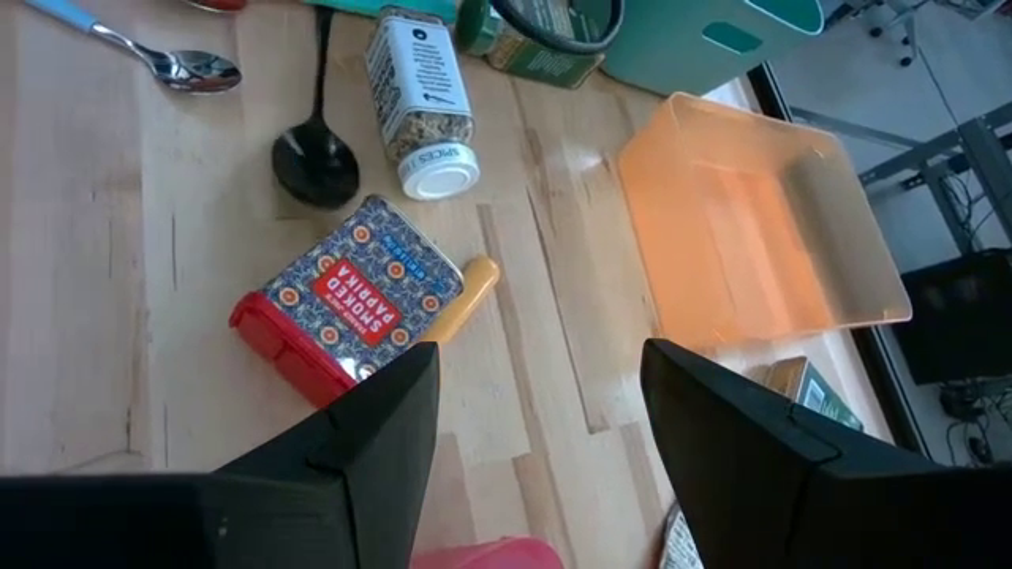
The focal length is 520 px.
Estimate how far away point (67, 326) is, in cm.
20.7
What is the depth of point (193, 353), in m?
0.227
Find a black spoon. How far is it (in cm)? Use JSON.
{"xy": [313, 160], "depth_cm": 26.0}
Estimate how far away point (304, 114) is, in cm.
29.3
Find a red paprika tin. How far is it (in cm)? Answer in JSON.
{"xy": [339, 315], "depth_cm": 22.0}
